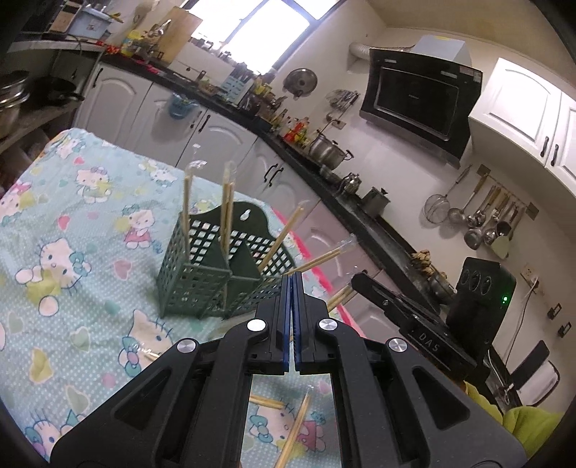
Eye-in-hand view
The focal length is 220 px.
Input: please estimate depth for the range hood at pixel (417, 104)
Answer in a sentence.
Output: I'd say 1.005 m.
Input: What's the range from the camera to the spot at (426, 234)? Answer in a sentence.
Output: It's roughly 1.019 m from the lens.
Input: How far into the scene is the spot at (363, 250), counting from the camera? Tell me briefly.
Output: Estimated at 0.686 m.
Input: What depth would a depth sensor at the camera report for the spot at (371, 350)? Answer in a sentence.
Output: I'd estimate 0.072 m.
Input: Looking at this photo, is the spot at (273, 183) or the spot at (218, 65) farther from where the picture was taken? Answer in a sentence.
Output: The spot at (218, 65) is the farther one.
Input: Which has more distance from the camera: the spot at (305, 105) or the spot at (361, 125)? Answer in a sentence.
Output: That's the spot at (305, 105).
